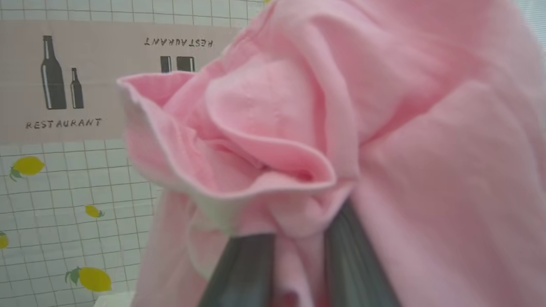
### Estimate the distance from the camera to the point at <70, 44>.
59.1 cm

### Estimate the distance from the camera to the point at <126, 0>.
59.4 cm

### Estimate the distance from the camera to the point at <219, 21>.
65.5 cm

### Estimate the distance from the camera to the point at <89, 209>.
69.6 cm

